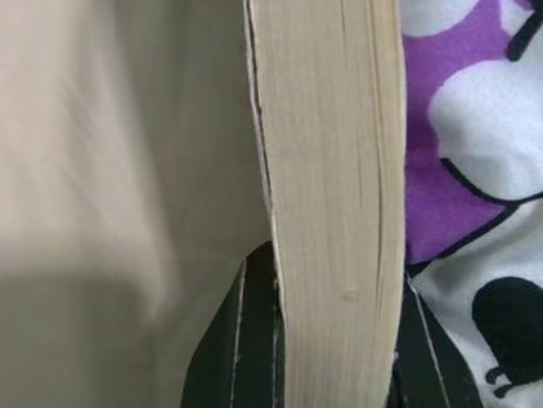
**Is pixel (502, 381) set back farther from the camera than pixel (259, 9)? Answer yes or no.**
Yes

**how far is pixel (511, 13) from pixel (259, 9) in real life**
My estimate is 4.2 centimetres.

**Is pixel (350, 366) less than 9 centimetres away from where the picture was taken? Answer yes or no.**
Yes

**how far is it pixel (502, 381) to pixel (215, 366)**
5.4 centimetres

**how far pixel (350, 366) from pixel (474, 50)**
5.2 centimetres

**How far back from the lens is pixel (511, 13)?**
Around 8.2 centimetres.

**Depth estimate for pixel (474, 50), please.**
Depth: 8.3 centimetres.

